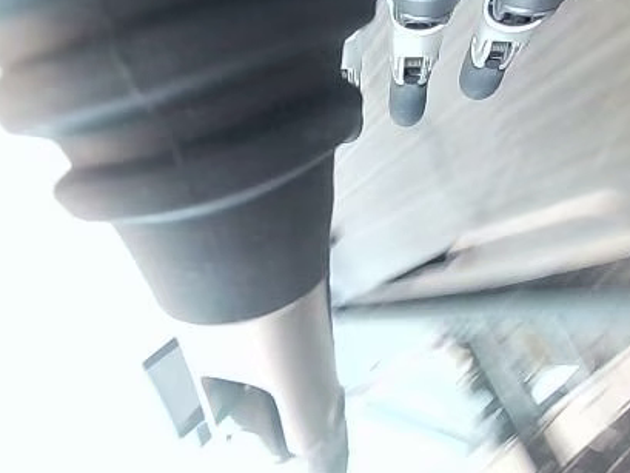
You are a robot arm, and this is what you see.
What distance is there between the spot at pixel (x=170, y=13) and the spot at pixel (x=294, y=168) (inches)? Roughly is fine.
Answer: It's about 1 inch.
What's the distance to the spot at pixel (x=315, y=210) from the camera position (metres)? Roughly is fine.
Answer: Approximately 0.07 metres.
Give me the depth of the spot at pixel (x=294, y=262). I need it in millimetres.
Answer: Roughly 76 millimetres.
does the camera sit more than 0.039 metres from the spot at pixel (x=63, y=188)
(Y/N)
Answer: Y.
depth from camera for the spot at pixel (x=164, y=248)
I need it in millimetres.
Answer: Depth: 71 millimetres.
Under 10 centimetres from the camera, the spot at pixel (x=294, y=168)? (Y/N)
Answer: Y.
